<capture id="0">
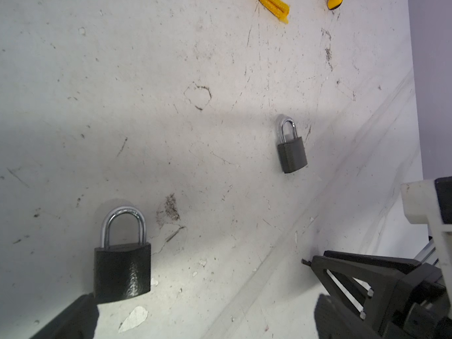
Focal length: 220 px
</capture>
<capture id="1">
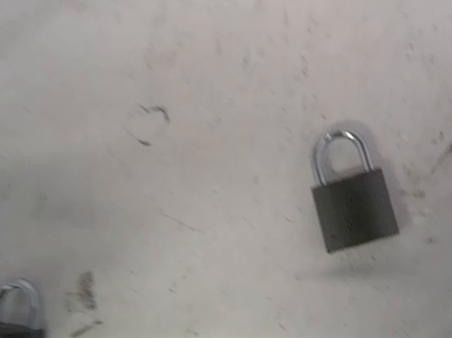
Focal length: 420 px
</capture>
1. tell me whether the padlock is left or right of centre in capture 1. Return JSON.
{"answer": "right"}
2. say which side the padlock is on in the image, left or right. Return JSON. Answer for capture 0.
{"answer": "left"}
